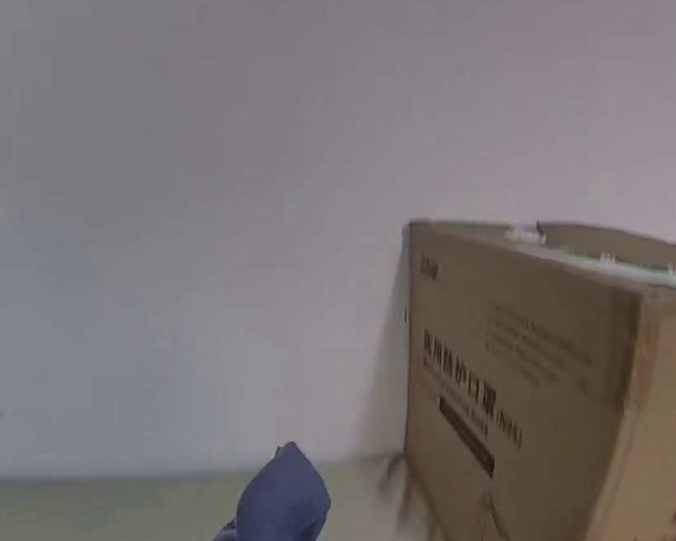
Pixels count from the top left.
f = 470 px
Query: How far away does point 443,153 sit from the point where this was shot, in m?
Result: 0.882
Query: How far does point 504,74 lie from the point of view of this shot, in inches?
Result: 34.2
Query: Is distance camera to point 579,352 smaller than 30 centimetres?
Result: No.
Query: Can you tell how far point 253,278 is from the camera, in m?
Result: 0.867
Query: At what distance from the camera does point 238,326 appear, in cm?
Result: 87.7
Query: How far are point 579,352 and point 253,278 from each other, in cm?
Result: 60.2
